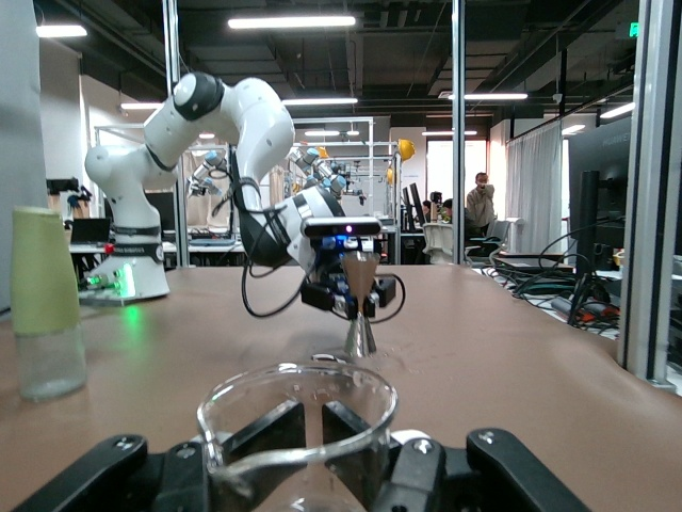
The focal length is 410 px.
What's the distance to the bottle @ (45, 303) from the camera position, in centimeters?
The bottle @ (45, 303) sits about 49.4 centimeters away.
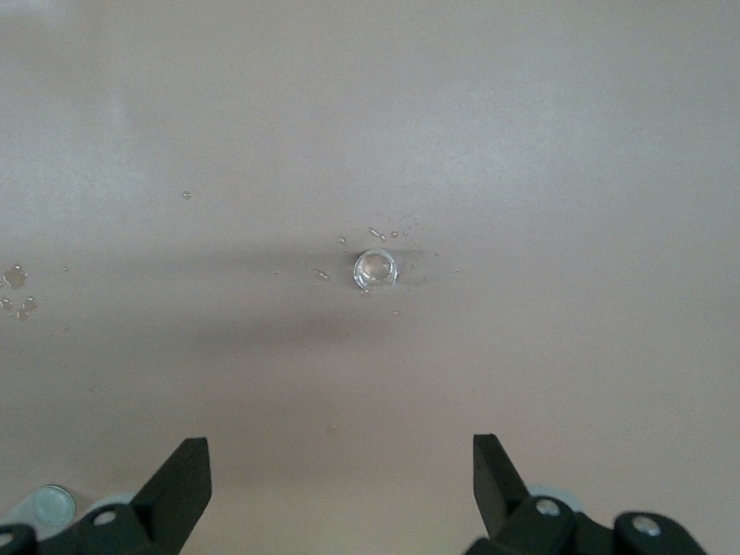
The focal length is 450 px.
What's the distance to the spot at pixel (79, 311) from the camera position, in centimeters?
The spot at pixel (79, 311) sits about 62.6 centimeters away.
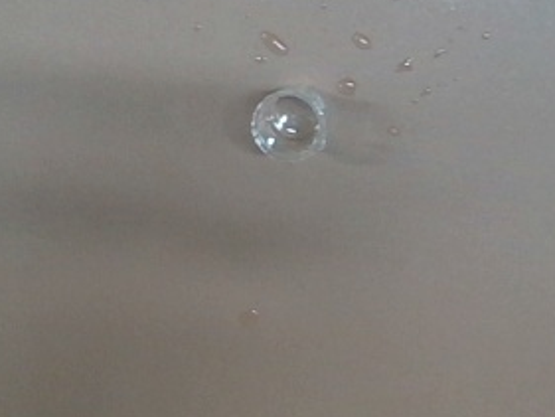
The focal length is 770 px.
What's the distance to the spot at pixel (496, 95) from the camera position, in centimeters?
The spot at pixel (496, 95) sits about 56.7 centimeters away.
